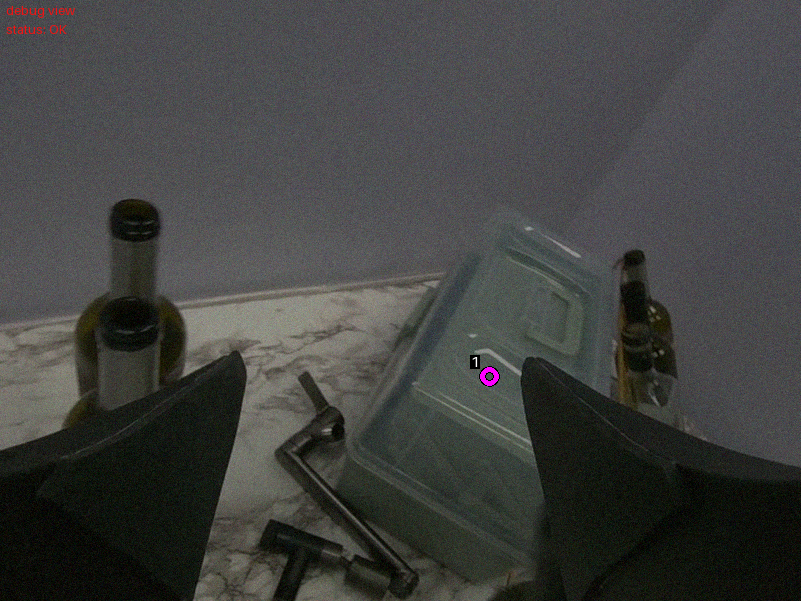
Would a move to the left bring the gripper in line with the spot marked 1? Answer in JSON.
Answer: {"estimate": false}
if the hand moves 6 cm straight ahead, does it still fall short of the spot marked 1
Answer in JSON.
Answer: {"estimate": true}
